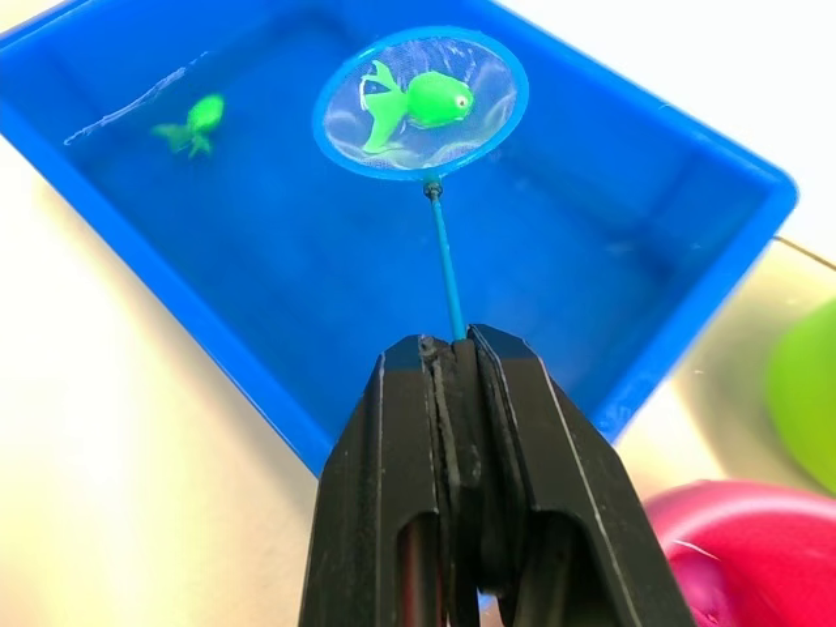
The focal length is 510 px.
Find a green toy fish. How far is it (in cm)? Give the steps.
Pixel: (431, 101)
Edge pixels: (361, 107), (474, 102)
Apparent size = sqrt((474 - 361)^2 + (107 - 102)^2) = 113 px
Real size: about 4.1 cm
Depth = focal length * real size / apparent size = 510 * 4.1 / 113 = 18.5 cm
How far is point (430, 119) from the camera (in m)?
0.189
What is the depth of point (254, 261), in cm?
23.9
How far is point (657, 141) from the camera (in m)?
0.202
